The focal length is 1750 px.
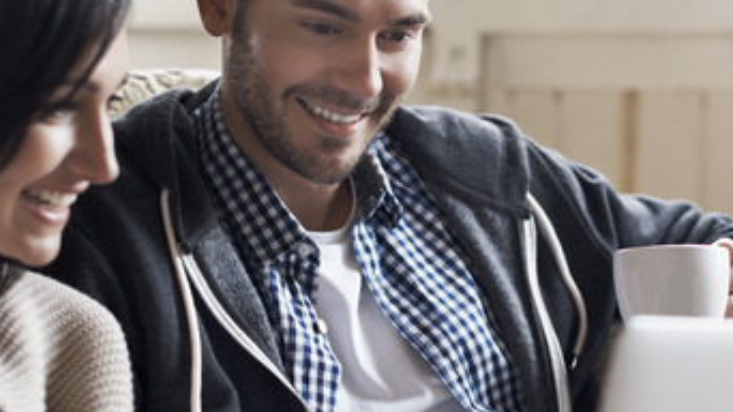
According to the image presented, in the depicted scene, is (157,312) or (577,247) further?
(577,247)

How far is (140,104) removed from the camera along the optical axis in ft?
5.79

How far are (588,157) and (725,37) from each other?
27 cm

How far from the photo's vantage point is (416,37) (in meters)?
1.77

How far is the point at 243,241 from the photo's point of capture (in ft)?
5.52

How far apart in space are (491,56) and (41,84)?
1483 millimetres

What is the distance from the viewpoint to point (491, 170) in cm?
186

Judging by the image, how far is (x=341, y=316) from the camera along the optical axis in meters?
1.70

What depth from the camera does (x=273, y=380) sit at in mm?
1576

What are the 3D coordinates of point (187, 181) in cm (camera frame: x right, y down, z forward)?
(-17, -2, 167)

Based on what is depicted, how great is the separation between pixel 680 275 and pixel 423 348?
327 millimetres

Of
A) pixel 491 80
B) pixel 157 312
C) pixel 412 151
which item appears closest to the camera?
pixel 157 312

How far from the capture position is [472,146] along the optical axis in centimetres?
187

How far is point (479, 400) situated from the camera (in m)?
1.72

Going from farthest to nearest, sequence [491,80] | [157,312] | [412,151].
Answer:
[491,80], [412,151], [157,312]

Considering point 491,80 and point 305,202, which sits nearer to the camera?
point 305,202

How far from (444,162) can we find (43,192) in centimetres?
63

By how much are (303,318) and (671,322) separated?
707 millimetres

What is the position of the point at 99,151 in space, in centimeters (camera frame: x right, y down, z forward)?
(-19, -4, 130)

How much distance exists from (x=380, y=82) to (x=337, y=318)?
231 mm

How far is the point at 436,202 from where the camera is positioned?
1.84m

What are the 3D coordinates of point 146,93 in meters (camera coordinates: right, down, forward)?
(-0.24, -0.12, 1.92)
